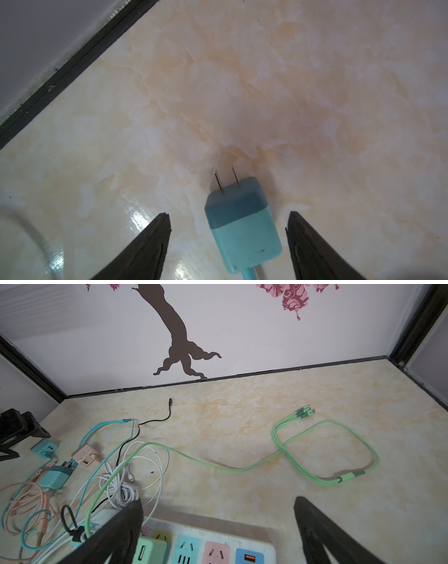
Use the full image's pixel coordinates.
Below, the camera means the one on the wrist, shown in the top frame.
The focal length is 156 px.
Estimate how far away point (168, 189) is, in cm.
12.9
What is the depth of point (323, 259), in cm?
6.1
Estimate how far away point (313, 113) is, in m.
0.128
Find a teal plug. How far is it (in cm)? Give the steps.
Pixel: (242, 225)
Edge pixels: (212, 233), (271, 213)
Span in the image = √((271 - 212)² + (233 - 213)²) = 62 px
Physical span ≈ 4.2 cm
Distance = focal length × physical span / span in the image = 156 × 4.2 / 62 = 10.6 cm
